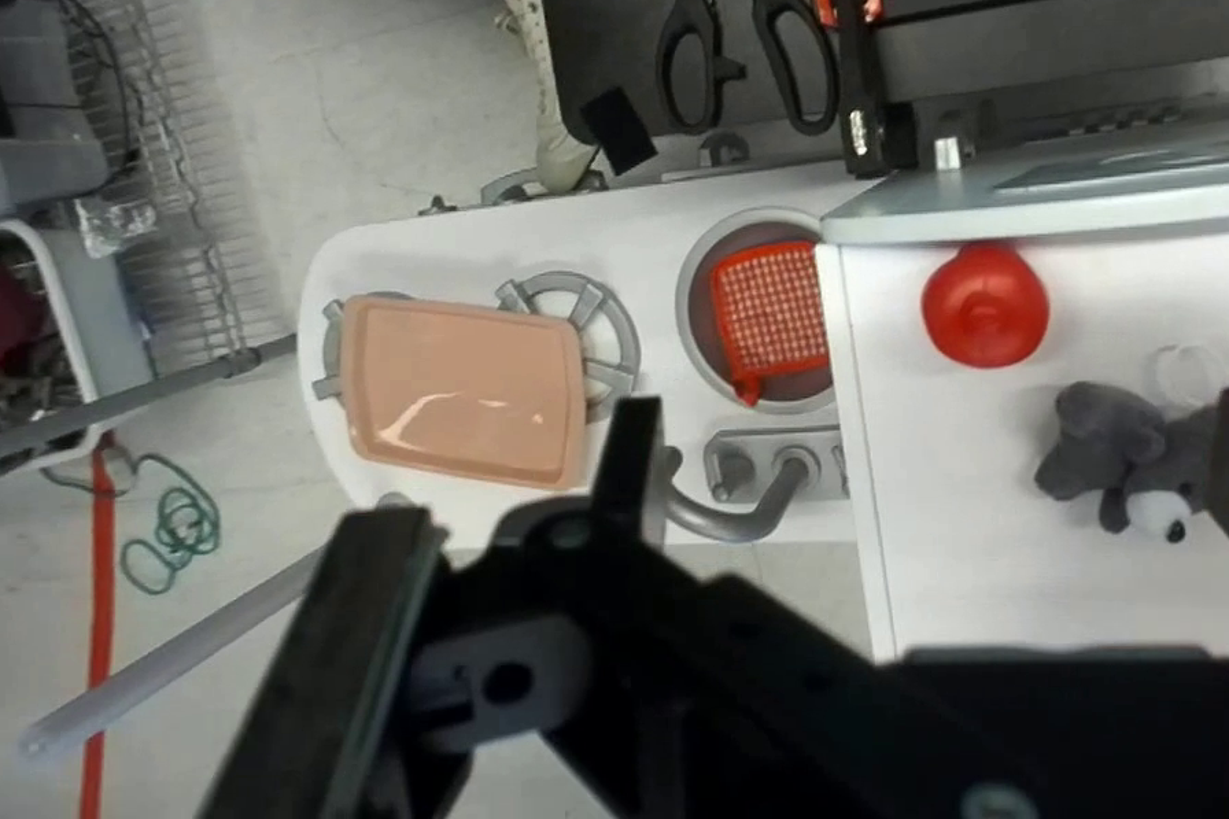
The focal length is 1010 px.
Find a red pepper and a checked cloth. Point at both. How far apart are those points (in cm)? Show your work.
Red pepper: pixel (984, 305), depth: about 31.4 cm
Checked cloth: pixel (770, 305), depth: about 80.5 cm
Gap across the image: about 6.3 cm
Depth gap = 80.5 - 31.4 = 49.1 cm
Total distance = sqrt(gap across the image^2 + depth gap^2) = sqrt(6.3^2 + 49.1^2) = 49.5 cm
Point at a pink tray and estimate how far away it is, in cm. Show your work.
Position in the image: (461, 393)
Opposite edges: (451, 475), (476, 306)
Apparent span = sqrt((476 - 451)^2 + (475 - 306)^2) = 171 px
Real span: about 15.0 cm
Distance from the camera = focal length * real span / apparent span = 1010 * 15.0 / 171 = 88.6 cm
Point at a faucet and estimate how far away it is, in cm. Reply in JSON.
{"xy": [764, 502], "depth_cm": 69.7}
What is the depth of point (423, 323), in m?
0.831
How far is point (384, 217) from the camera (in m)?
1.335
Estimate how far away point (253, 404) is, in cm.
148.1
